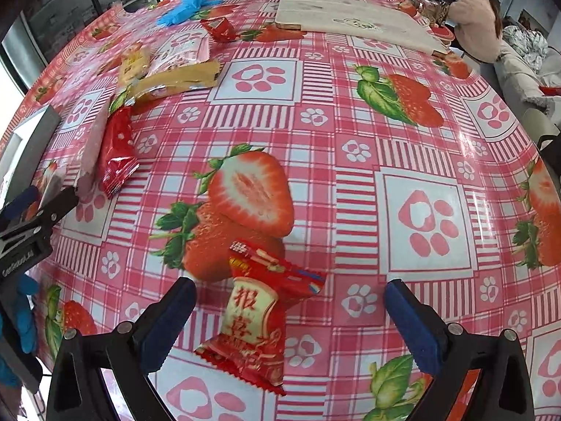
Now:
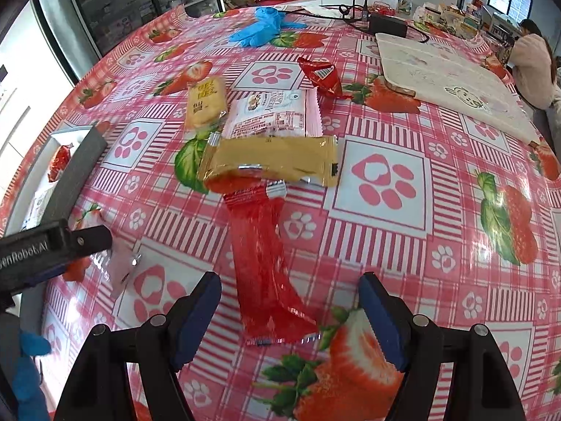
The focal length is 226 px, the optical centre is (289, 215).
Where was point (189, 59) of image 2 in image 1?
[125, 44]
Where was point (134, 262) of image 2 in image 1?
[77, 179]
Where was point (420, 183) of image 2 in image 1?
[290, 74]
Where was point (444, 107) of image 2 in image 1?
[332, 33]
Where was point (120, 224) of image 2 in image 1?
[70, 161]
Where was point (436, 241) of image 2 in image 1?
[304, 106]
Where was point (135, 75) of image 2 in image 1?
[81, 68]
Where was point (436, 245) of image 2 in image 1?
[304, 108]
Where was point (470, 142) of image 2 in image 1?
[353, 50]
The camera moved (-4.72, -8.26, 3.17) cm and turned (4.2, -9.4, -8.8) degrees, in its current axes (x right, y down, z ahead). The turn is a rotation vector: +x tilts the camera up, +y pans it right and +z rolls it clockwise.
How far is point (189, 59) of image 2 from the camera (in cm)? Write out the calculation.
Match in image 1: (125, 44)
Lens distortion: too large to triangulate
Estimated depth ≈ 27.4 cm
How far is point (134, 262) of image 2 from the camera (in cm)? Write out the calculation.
Match in image 1: (77, 179)
Lens distortion: too large to triangulate
Estimated depth ≈ 13.3 cm
